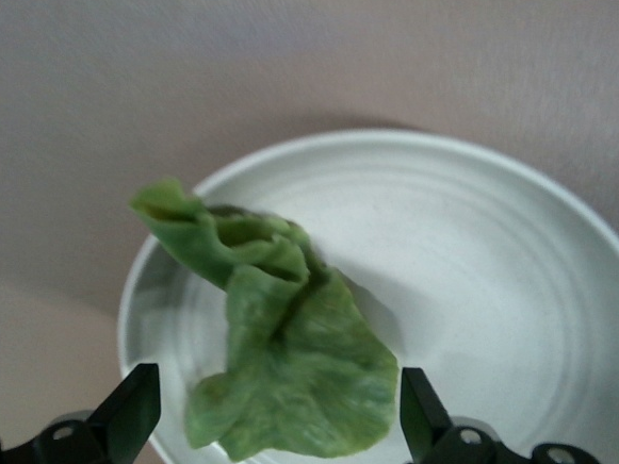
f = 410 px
[INFO] measured depth of the beige plate at pixel (495, 248) (cm): 14.2
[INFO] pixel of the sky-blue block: No sky-blue block in view
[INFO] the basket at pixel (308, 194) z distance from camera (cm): No basket in view
[INFO] the lettuce at pixel (283, 364) observed depth (cm): 15.2
